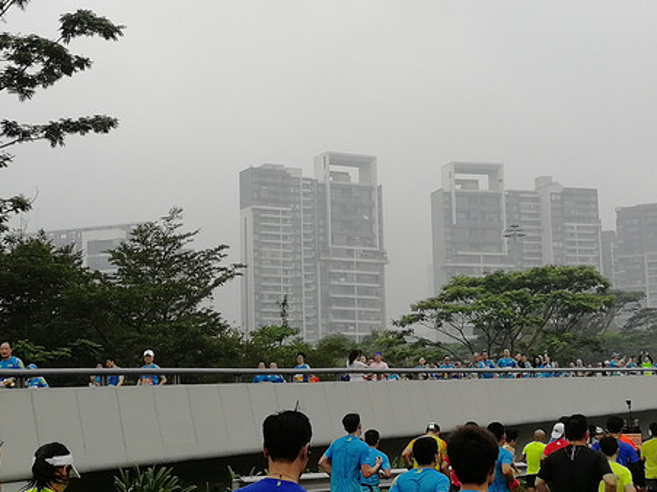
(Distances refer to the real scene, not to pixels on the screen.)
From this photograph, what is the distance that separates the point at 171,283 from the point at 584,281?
96.8 feet

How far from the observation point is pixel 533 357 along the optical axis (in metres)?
57.5

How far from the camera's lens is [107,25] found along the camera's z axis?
1187 inches

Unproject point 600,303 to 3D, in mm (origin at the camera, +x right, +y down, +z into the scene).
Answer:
(13940, 2976, 59872)

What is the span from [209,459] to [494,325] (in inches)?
1824

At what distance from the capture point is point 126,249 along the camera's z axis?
4335 cm

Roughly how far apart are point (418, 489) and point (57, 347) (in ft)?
84.5

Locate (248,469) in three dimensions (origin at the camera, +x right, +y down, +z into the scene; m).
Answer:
(-1.47, 4.07, 20.37)

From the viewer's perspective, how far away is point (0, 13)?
1149 inches

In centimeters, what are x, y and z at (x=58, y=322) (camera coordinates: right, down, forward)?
(-853, 243, 3473)

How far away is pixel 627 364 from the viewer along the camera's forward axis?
45.6 m

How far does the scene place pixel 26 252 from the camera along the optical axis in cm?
3532

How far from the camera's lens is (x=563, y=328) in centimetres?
6558

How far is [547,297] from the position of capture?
61388 millimetres

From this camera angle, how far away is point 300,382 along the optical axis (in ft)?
71.3

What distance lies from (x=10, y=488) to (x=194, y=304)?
2822 centimetres

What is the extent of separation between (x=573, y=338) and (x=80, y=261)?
115ft
